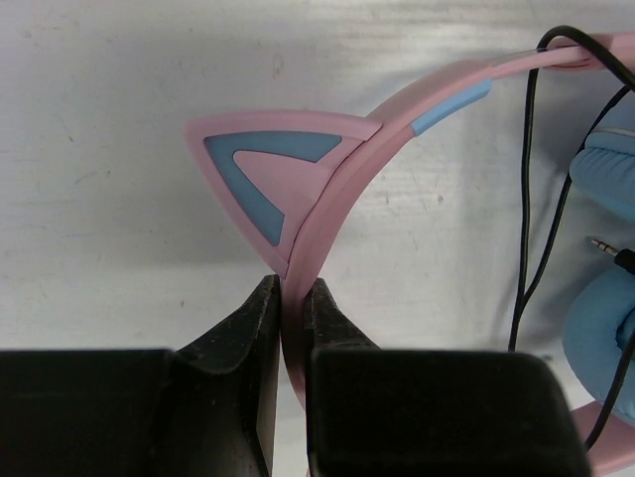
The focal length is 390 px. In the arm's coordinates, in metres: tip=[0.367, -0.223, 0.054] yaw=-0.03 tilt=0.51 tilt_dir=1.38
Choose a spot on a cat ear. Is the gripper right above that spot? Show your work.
Cat ear: pixel (268, 163)
Going straight down, the gripper lands at: (296, 286)
Offset right in the picture ~ -0.008 m
Offset up in the picture ~ 0.052 m
Picture right, in the arm's axes = (cos(yaw), sin(yaw)) = (cos(-0.03), sin(-0.03)) = (1.000, -0.030)
Picture up, in the arm's axes = (-sin(yaw), cos(yaw)) = (0.030, 1.000)
Move = offset right * picture right + offset up * picture up = -0.008 * (1.000, -0.030) + 0.052 * (0.030, 1.000) = (-0.006, 0.052) m
New position = tip + move = (0.367, -0.223) + (-0.006, 0.052) = (0.361, -0.171) m
Distance to move = sqrt((-0.006)**2 + 0.052**2) = 0.052 m
Lined up (within 0.02 m)? 0.052 >= 0.02, so no
